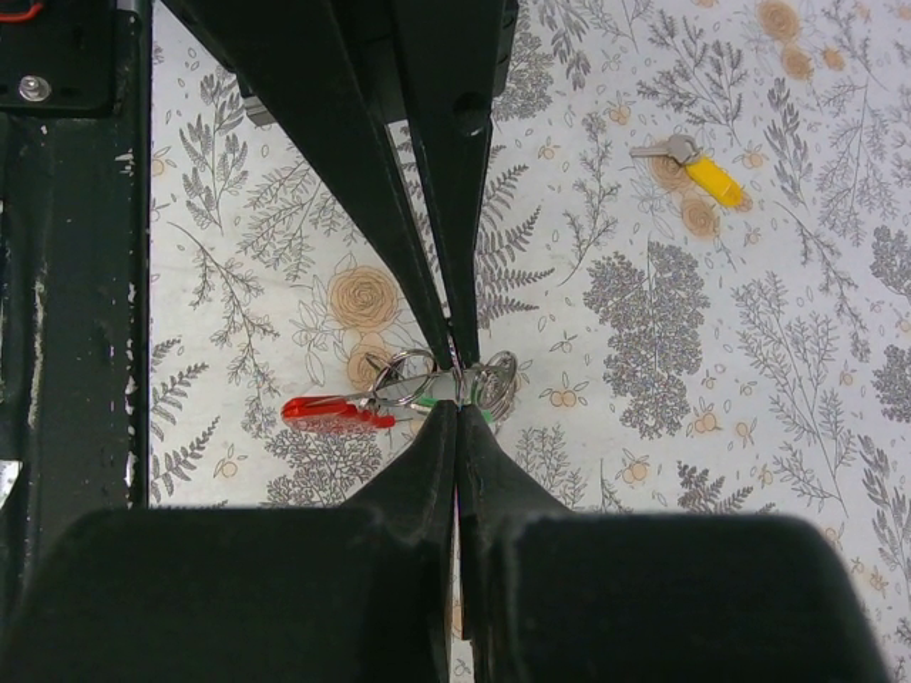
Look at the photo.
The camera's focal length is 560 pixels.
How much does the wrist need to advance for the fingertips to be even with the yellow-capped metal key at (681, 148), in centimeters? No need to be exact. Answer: 27 centimeters
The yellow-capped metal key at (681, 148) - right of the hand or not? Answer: yes
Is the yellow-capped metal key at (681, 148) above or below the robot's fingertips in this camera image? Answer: above
